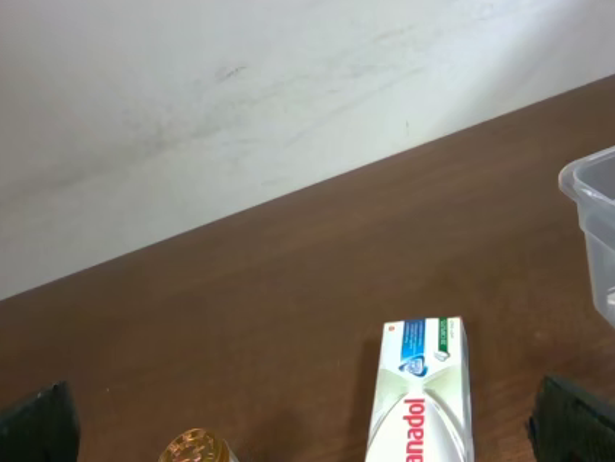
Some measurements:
Exercise: find the lateral displacement from the fingertips to the box near column 418, row 452. Round it. Say it as you would aloud.
six centimetres to the right
Depth estimate for the box near column 418, row 452, please. Round it. Say it as you would aloud.
twenty-three centimetres
